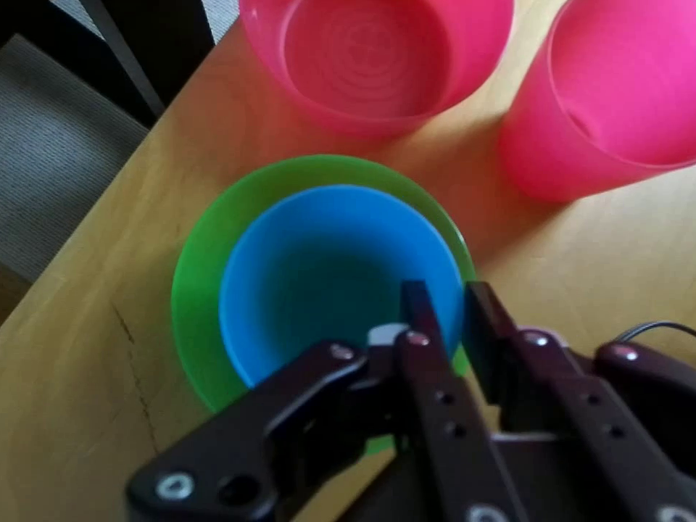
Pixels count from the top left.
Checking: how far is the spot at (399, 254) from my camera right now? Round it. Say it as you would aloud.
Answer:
eighteen centimetres
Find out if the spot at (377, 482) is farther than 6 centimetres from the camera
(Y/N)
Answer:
Y
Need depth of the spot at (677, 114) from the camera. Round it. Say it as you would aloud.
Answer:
twenty-two centimetres
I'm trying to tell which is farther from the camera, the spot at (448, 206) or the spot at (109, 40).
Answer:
the spot at (109, 40)
